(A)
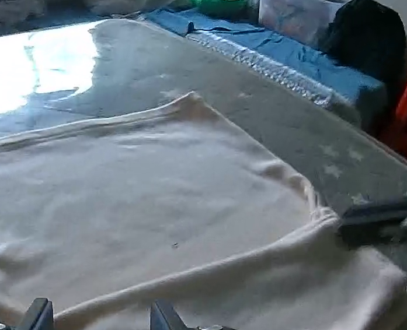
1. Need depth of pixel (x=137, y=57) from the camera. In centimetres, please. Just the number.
56.2
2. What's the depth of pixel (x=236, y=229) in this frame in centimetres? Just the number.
30.0
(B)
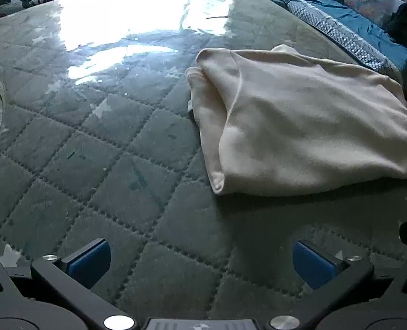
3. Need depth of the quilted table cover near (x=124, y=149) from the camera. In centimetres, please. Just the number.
22.4
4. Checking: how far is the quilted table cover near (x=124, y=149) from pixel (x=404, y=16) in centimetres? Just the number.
183.5
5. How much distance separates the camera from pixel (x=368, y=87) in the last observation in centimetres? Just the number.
29.9
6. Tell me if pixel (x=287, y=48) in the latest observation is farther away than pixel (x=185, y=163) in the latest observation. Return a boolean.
True
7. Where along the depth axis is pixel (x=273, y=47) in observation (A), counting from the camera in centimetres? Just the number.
186.2
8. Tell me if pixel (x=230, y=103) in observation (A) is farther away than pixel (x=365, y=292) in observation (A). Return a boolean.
True
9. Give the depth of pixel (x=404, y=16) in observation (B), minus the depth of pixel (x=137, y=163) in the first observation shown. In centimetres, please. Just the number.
86.6
